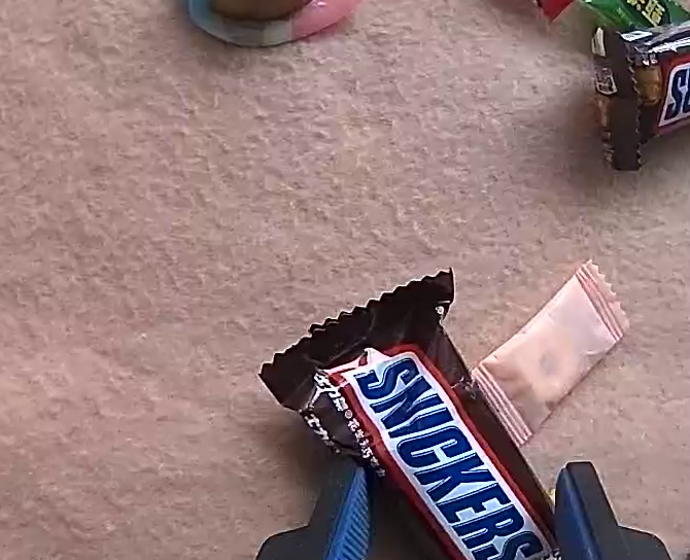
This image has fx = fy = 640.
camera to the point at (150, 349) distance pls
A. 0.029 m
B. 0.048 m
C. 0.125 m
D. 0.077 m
C
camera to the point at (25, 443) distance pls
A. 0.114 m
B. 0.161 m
A
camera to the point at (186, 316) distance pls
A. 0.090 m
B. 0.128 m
B
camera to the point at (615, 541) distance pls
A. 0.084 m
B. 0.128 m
A
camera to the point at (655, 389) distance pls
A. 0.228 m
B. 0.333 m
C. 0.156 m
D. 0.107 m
C
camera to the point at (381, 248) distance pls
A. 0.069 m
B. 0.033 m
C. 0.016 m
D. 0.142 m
D
